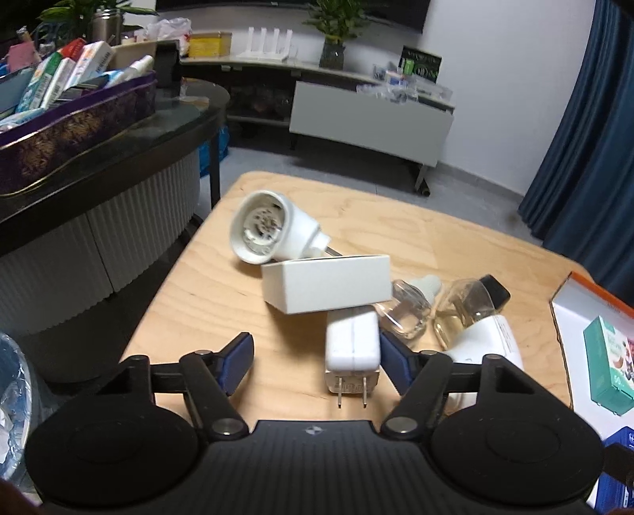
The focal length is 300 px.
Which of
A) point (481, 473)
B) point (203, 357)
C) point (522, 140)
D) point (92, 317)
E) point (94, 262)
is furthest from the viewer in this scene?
point (522, 140)

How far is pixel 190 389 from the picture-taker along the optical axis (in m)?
0.076

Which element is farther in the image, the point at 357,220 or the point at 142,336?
the point at 357,220

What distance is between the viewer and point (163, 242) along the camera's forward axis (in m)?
0.424

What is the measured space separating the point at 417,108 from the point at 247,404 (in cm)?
111.2

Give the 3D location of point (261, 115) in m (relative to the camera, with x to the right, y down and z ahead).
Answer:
(-0.246, -0.700, 1.174)

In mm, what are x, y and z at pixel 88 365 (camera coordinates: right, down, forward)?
(-445, 182, 427)

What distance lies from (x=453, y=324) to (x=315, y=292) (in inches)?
4.49

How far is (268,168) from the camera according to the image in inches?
46.93

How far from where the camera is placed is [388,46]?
3.664 feet

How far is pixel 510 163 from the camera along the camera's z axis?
140.2 cm

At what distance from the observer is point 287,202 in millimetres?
206

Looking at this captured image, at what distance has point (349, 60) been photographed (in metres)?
1.201

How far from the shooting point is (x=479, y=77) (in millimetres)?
1114

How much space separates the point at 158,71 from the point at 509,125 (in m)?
1.670

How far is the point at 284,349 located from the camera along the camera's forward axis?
0.608ft

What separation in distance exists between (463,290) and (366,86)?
107.3 cm

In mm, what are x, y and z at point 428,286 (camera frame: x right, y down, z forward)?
(84, 11, 211)

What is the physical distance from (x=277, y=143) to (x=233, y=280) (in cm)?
135.0

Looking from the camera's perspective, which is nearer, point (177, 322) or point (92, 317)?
point (177, 322)

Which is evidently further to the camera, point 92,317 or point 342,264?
point 92,317

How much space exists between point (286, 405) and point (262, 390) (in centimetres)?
1.7

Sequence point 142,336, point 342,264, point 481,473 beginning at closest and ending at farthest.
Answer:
point 481,473
point 342,264
point 142,336
